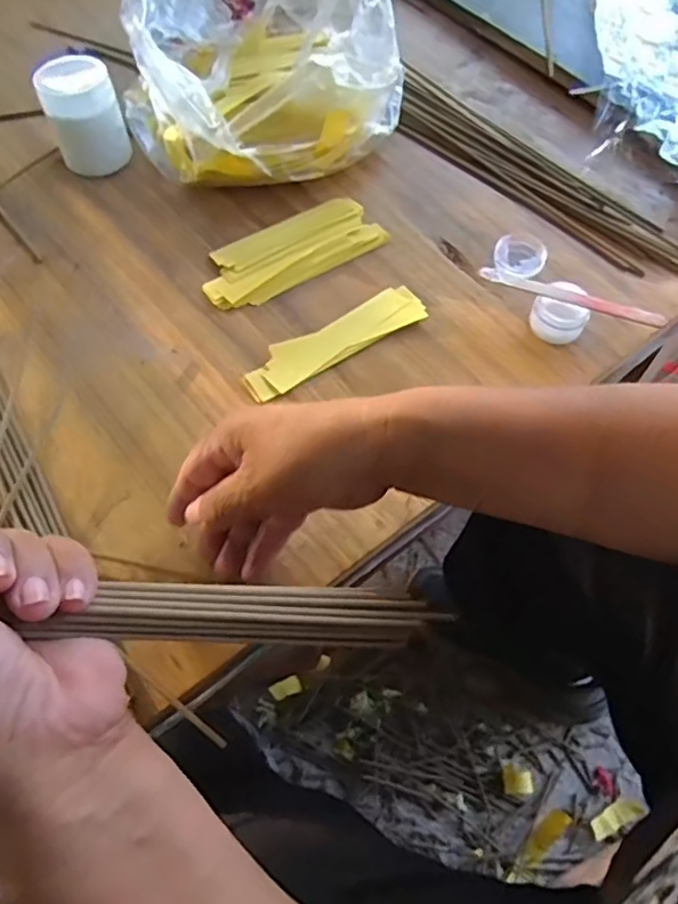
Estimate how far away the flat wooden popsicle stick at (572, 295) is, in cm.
42.4
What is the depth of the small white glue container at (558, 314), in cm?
43.5
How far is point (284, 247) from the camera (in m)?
0.471
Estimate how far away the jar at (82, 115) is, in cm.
50.4
